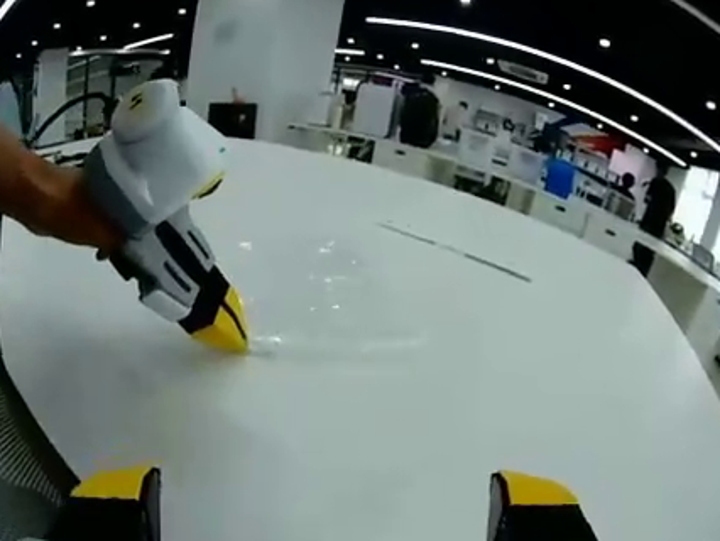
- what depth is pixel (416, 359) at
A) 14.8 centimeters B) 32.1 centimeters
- B
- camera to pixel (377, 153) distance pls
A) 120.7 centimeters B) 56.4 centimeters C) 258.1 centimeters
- C
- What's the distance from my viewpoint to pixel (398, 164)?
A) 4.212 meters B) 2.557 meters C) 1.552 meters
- B
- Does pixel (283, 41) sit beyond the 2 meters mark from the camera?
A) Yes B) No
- A
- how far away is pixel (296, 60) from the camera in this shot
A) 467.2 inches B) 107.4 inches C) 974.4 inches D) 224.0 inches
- B
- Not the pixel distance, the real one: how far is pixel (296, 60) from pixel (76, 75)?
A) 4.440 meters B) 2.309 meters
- A
